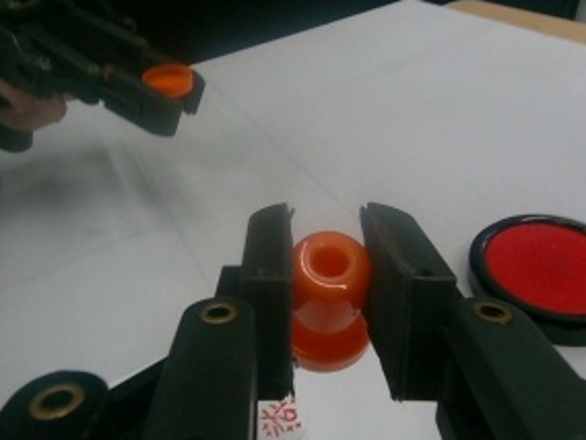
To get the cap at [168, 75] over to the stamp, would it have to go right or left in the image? Right.
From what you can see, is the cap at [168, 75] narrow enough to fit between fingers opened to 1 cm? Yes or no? No.
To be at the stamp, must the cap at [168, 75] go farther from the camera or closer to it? Closer.
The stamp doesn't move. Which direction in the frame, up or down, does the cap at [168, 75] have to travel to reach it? Down.
